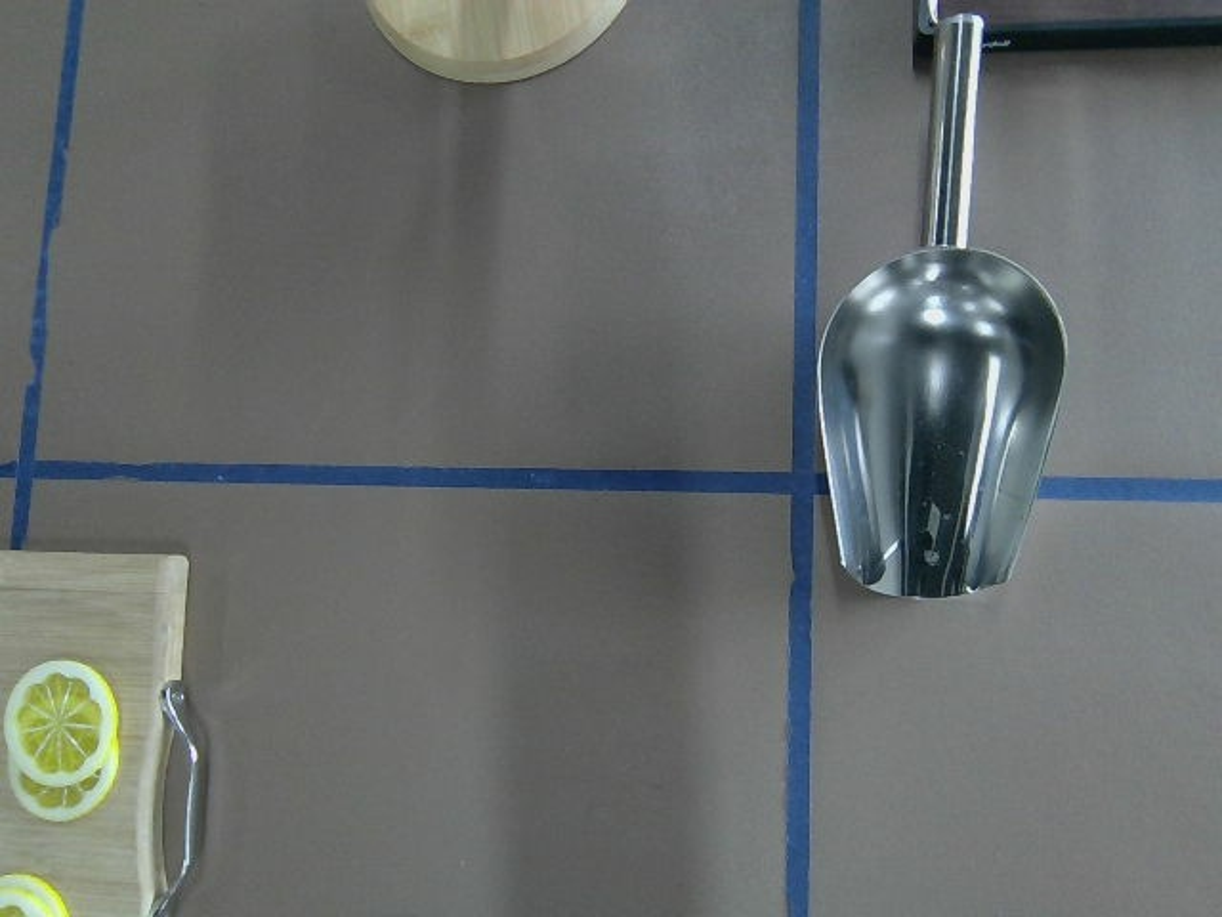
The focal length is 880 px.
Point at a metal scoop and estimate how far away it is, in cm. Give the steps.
Pixel: (944, 348)
Opposite edges: (854, 289), (1062, 331)
Apparent span = sqrt((1062 - 854)^2 + (331 - 289)^2) = 212 px
Physical span: about 8.2 cm
Depth = focal length * physical span / apparent span = 880 * 8.2 / 212 = 34.0 cm
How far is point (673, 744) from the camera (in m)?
0.399
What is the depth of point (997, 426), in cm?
36.3
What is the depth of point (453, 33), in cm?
44.1
